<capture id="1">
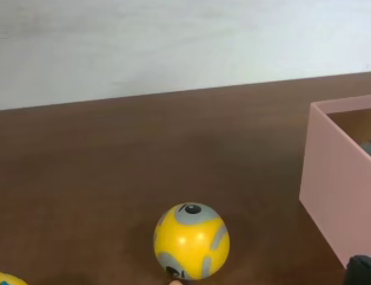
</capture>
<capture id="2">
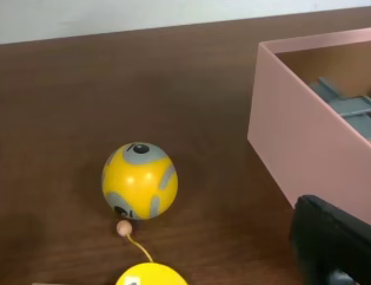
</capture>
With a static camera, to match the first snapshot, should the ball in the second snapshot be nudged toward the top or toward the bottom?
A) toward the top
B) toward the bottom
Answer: B
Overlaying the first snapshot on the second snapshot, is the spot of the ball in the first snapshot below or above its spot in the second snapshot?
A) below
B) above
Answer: A
